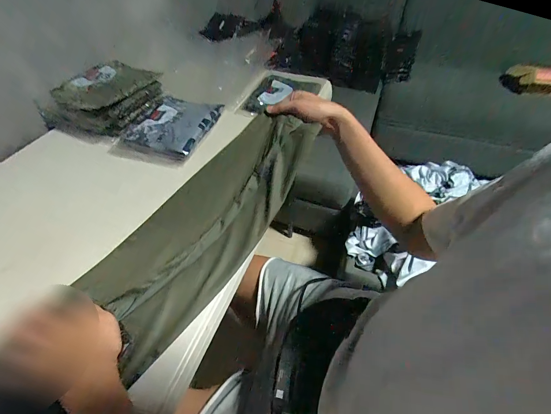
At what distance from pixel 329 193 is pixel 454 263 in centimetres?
86.5

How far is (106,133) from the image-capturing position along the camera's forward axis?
70.4cm

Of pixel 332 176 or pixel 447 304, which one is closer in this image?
pixel 447 304

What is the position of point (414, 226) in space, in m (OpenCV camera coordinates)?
(0.232, 0.033, 0.492)

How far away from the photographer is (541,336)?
19.6cm

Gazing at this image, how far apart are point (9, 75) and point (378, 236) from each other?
3.397 feet

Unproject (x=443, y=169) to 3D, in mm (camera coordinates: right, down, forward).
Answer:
(598, -132, 1045)

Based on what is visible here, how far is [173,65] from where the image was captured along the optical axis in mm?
1011

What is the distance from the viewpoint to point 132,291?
17.00 inches

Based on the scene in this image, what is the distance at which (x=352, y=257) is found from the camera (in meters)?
0.97

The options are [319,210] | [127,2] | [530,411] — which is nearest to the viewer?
[530,411]

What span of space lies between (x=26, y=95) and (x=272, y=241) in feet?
3.33

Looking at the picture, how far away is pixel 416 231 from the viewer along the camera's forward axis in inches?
19.43

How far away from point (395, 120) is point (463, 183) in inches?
13.98

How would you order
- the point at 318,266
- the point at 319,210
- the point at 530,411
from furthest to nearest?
the point at 318,266, the point at 319,210, the point at 530,411

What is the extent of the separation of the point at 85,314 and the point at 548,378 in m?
0.48

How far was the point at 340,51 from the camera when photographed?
1249mm

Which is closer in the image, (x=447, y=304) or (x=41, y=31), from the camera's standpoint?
(x=447, y=304)

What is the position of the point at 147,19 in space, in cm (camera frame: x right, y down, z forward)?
(-41.7, -60.8, 95.4)

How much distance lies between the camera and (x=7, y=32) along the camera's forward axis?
60.6 cm

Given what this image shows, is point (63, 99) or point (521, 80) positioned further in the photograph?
point (521, 80)

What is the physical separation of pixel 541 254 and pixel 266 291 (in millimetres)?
538

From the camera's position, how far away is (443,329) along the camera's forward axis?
0.28 meters
